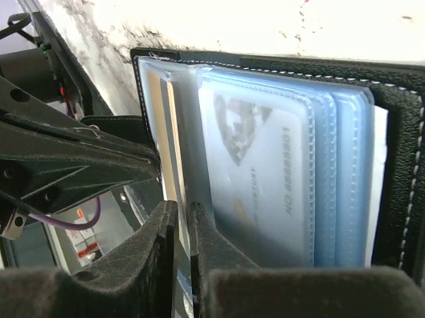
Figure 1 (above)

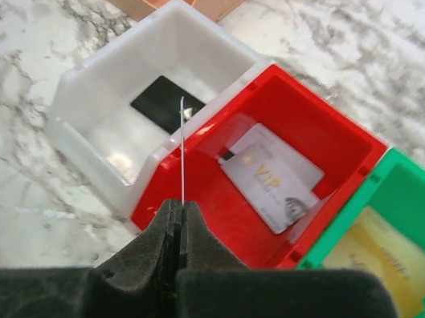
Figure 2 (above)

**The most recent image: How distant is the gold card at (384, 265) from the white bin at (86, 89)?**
12.1 in.

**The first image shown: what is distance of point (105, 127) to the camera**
8.8 in.

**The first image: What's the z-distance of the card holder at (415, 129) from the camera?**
2.7 in.

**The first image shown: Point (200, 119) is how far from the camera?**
5.3 in.

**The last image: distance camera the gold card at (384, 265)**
12.2 in.

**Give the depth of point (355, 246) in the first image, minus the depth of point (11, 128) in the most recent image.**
-10.3 in.

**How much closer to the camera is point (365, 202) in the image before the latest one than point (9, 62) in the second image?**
12.1 in.

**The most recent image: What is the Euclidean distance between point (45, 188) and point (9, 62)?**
6.7 in.

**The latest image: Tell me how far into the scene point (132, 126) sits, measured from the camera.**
14.2 in.

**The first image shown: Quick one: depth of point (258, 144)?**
4.1 in.

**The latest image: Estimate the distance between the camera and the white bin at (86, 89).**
12.3 in.

